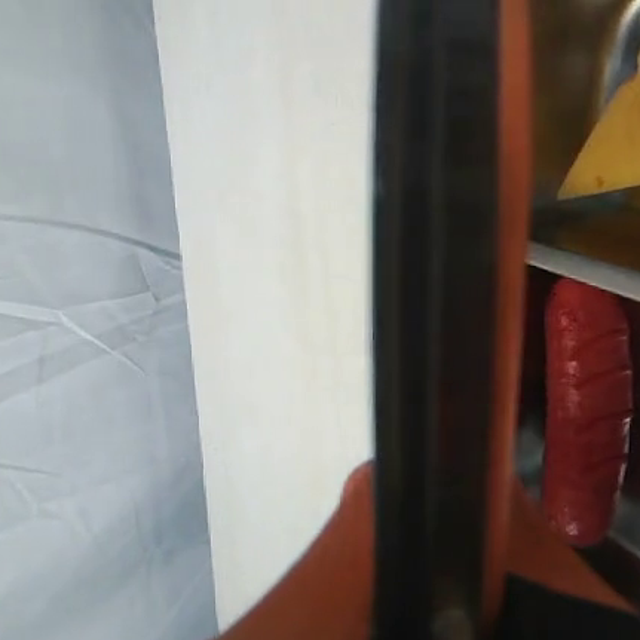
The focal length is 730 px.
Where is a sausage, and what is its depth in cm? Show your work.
Location: (588, 394)
Edge pixels: (546, 412), (631, 413)
Size in the image = sqrt((631 - 546)**2 + (413 - 412)**2) = 85 px
True size ~ 2.6 cm
Depth = focal length * true size / size in the image = 730 * 2.6 / 85 = 22.3 cm
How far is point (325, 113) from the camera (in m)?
0.358
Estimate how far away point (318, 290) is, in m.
0.400
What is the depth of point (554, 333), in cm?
23.3
